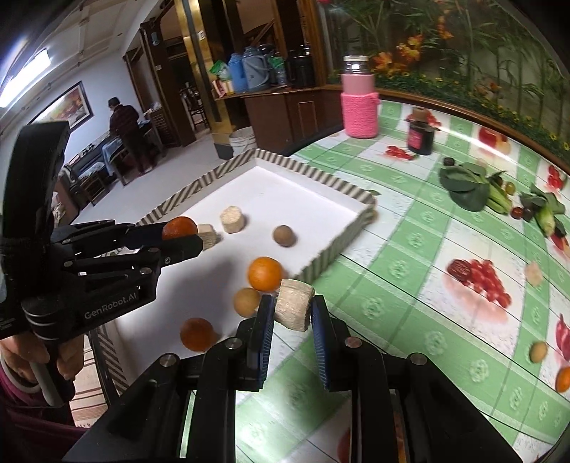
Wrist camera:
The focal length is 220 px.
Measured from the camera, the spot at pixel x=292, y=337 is 175 millimetres away.
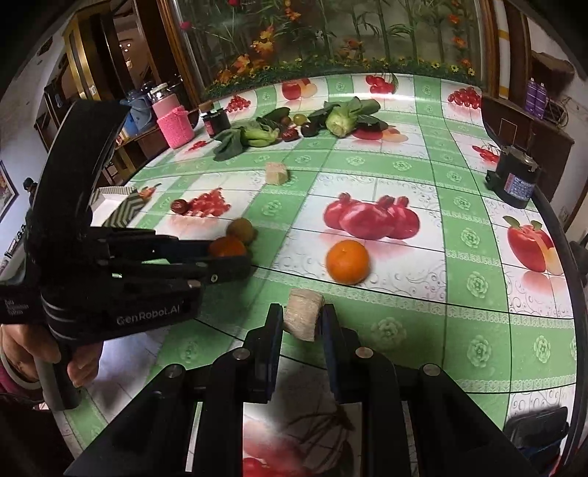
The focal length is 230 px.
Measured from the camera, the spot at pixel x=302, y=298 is 111 millimetres away.
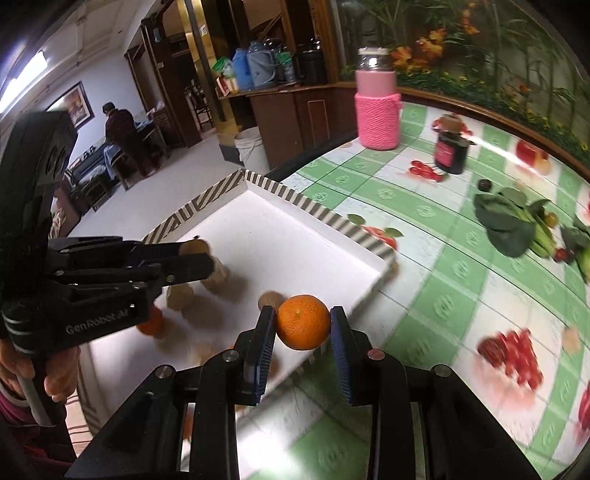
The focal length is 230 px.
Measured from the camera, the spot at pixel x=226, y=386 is 60 millimetres away.
